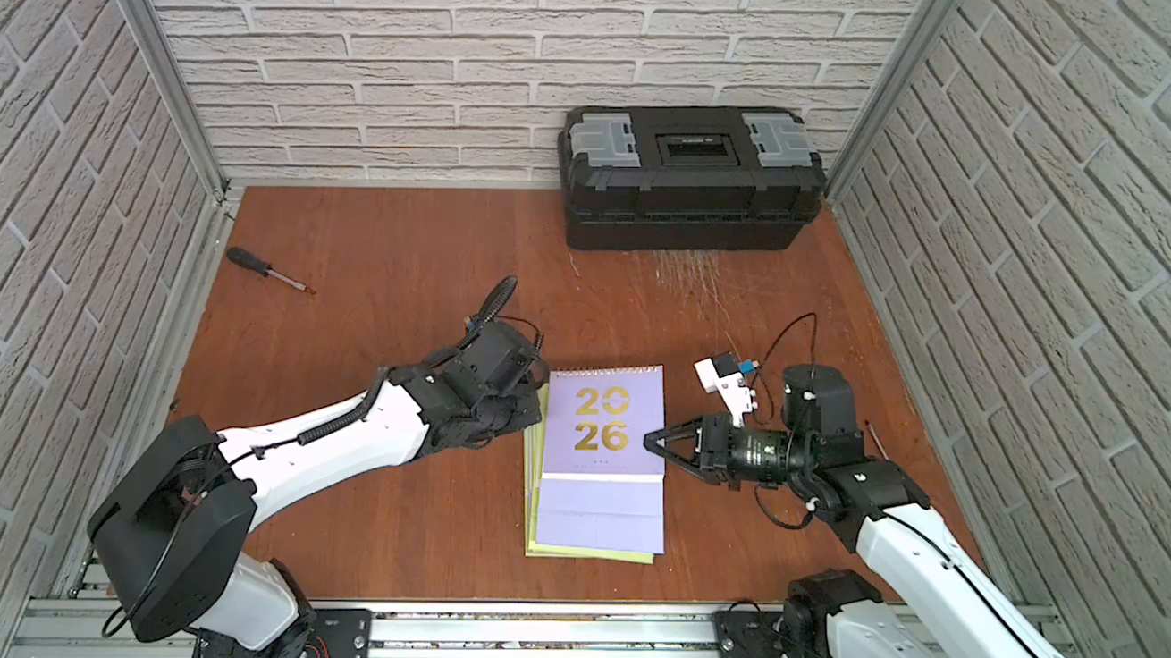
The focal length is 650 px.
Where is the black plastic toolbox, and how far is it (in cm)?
(635, 178), 101.5 cm
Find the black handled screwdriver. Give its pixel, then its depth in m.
(238, 255), 1.110 m
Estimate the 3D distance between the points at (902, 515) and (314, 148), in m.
1.040
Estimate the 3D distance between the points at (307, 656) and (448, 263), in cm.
59.9
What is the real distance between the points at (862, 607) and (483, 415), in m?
0.421
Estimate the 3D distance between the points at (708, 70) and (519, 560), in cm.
81.7
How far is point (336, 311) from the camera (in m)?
1.059
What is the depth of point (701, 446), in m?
0.724
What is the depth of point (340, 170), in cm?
125.4
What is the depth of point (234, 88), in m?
1.114
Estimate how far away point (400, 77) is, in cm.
109.8
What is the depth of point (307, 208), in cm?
120.5
